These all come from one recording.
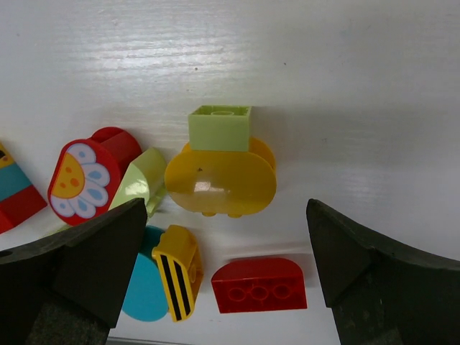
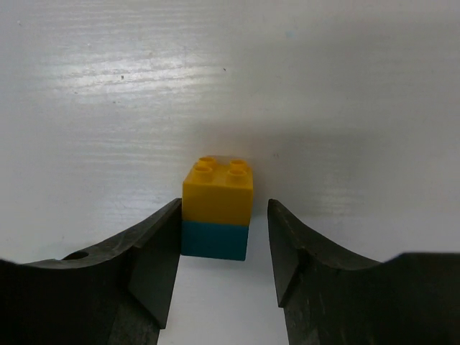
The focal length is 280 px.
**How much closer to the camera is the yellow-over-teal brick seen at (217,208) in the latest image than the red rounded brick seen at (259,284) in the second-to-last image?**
2.6 inches

